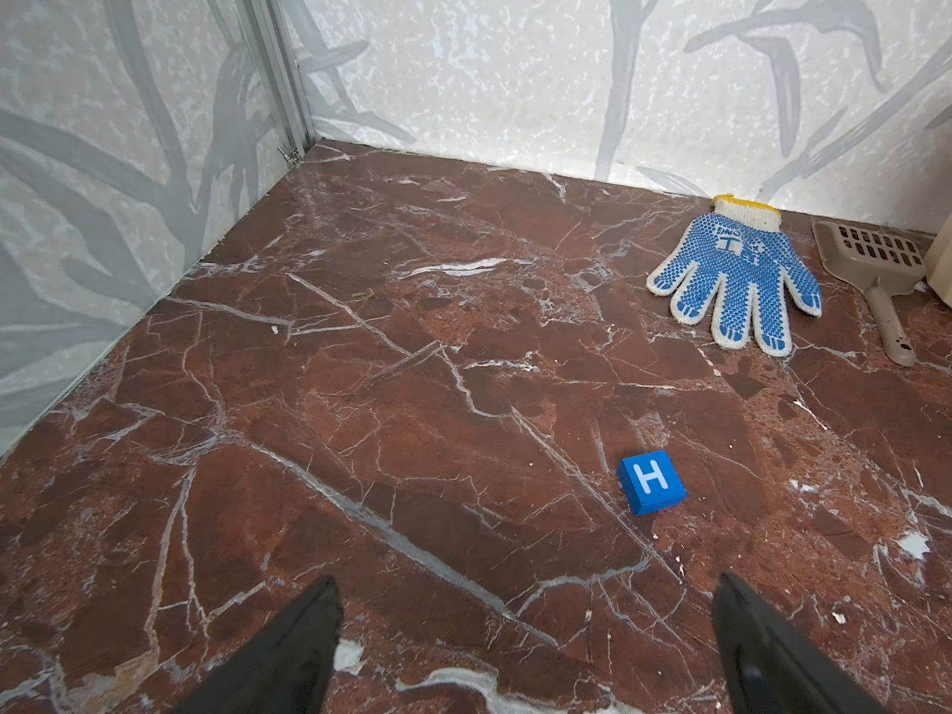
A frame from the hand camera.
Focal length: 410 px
With col = int(2 * x / width), which index would the blue dotted glove get, column 1 or column 0? Column 1
Suppose the lens is sharp at the distance of the blue cube at (649, 478). Is the blue dotted glove blurry from being behind the focus or in front of the focus? Behind the focus
Does the blue dotted glove fall short of being as far from the camera as the blue cube at (649, 478)? No
